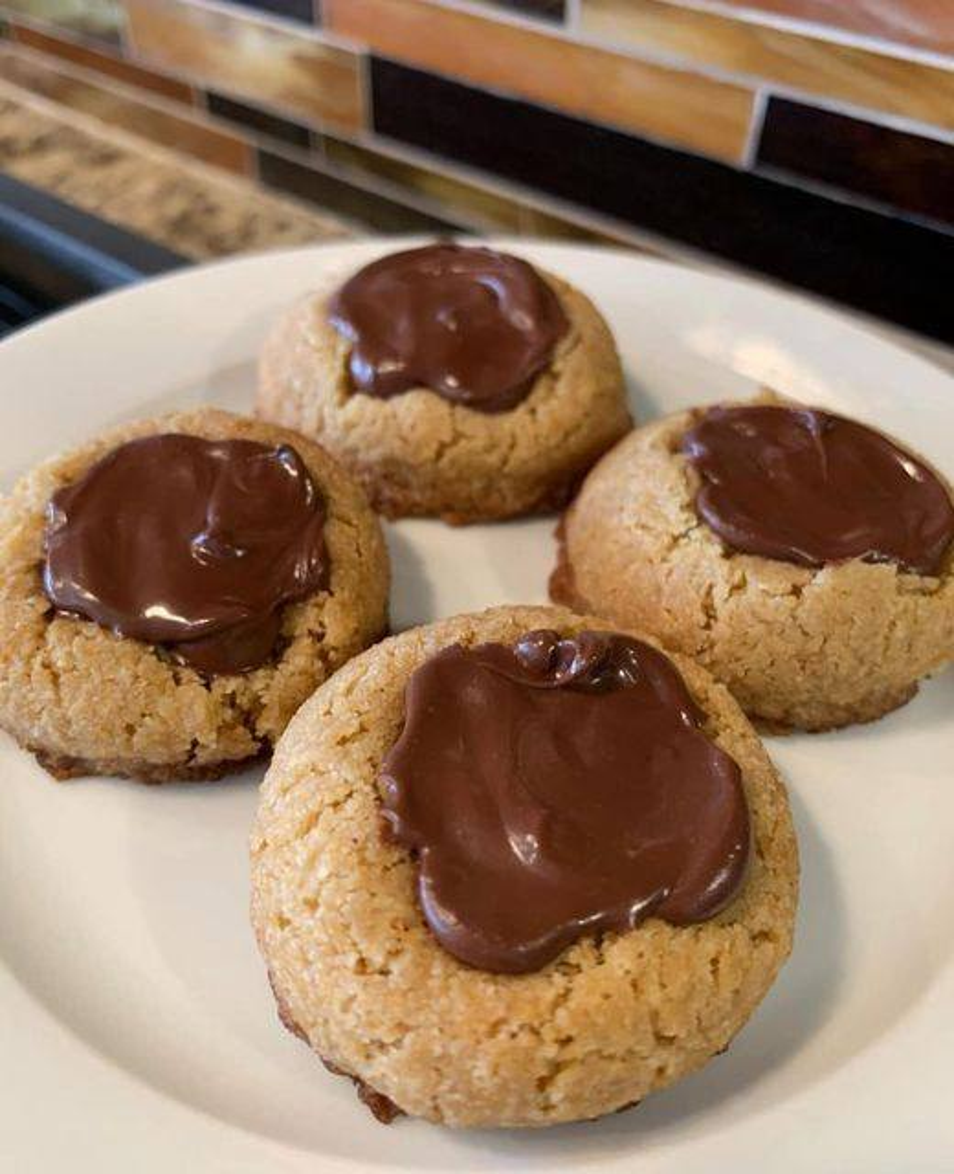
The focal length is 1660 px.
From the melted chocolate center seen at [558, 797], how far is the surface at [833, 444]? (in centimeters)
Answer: 5.6
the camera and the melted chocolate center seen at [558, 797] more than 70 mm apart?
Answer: yes
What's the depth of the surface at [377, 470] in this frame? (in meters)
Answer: 0.197
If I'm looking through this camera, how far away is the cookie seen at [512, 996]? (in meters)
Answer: 0.146
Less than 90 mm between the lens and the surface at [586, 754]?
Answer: no
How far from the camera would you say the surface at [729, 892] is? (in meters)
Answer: 0.150
